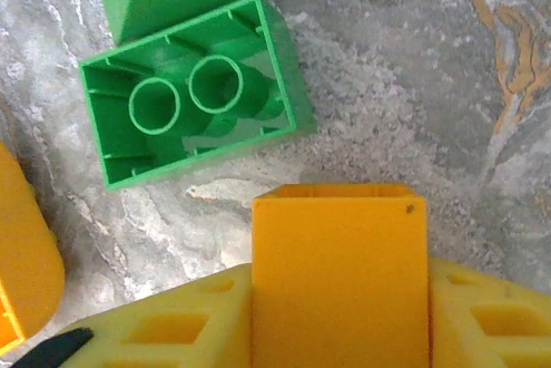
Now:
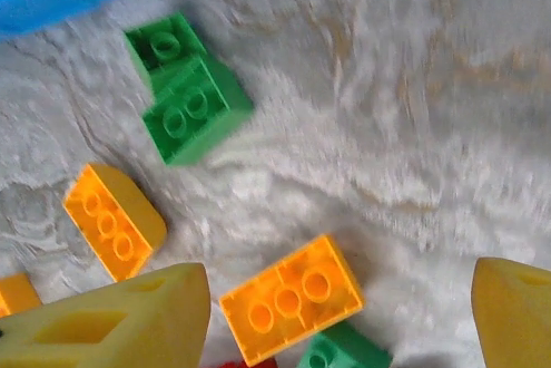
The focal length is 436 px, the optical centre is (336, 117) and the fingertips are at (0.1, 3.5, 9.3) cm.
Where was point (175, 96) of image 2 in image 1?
[172, 49]
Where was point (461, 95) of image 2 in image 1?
out of view
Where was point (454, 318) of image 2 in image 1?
out of view
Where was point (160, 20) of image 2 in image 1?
out of view
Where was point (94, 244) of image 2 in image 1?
out of view
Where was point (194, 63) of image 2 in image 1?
[237, 3]
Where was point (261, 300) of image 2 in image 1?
out of view
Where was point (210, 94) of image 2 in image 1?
[253, 75]
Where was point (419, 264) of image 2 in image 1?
out of view
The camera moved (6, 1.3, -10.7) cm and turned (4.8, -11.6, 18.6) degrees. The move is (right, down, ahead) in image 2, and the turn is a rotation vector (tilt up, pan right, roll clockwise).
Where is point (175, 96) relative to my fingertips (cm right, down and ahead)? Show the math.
Match in image 1: (172, 49)
Lens distortion: small
Without the rotation = (172, 49) rotated by (-4.8, 11.6, -18.6) degrees = (260, 127)
Disparity in x = 260 - 175 = 85 px
Pixels from centre = 260 - 336 = -76 px
Depth = (focal length × move right - pixels from centre × move ahead) / disparity = (436 × 6 - (-76) × (-10.7)) / 85 = (2616 - 813.2) / 85 = 1802.8 / 85 = 21.2 cm
Right of the camera = (x - centre x) × depth / focal length = (175 - 336) × 21.2 / 436 = -7.8 cm
Down from the camera = (y - centre y) × depth / focal length = (96 - 117) × 21.2 / 436 = -1.0 cm
Offset = (right, down, depth) - fingertips = (-7.8, -1.0, 21.2) - (0.1, 3.5, 9.3) = (-7.9, -4.5, 11.9) cm
Would the fingertips close on that exact spot? no
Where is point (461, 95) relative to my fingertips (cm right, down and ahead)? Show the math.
Match in image 1: out of view, so can't triangulate
Estimated depth ≈ 17.9 cm
Right of the camera = (x - centre x) × depth / focal length = (461 - 336) × 17.9 / 436 = 5.1 cm
Down from the camera = (y - centre y) × depth / focal length = (95 - 117) × 17.9 / 436 = -0.9 cm
Offset = (right, down, depth) - fingertips = (5.1, -0.9, 17.9) - (0.1, 3.5, 9.3) = (5.0, -4.4, 8.6) cm
Would the fingertips close on that exact spot? no
